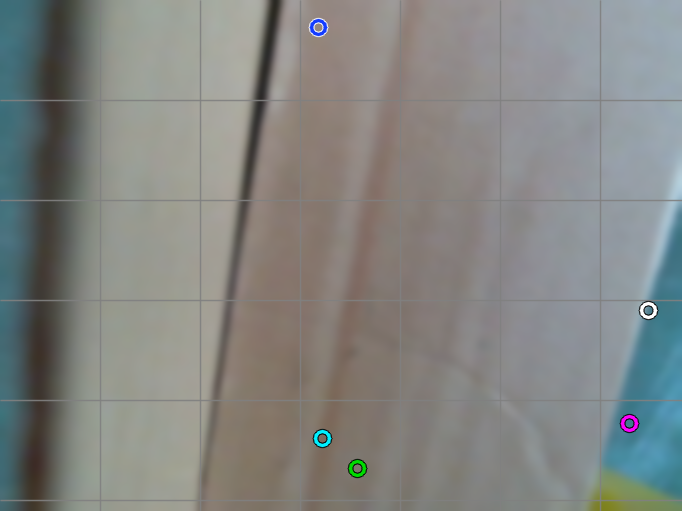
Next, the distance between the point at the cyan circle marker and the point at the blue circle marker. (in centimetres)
Close to 3.8 cm.
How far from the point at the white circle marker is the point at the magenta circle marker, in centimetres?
Best guess: 3.4 cm.
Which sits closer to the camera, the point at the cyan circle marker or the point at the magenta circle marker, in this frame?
Pretty sure it's the point at the cyan circle marker.
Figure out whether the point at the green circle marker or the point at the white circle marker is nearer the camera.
That's the point at the green circle marker.
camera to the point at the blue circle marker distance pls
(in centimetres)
Roughly 4.6 cm.
